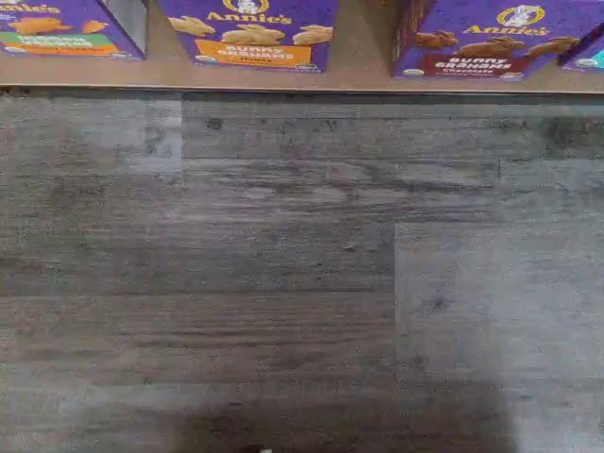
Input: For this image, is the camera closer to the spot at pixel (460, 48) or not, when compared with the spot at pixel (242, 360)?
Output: yes
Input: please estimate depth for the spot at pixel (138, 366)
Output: Roughly 0.654 meters.
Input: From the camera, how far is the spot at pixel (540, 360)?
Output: Somewhere near 0.668 meters.
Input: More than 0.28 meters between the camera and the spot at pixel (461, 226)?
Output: yes
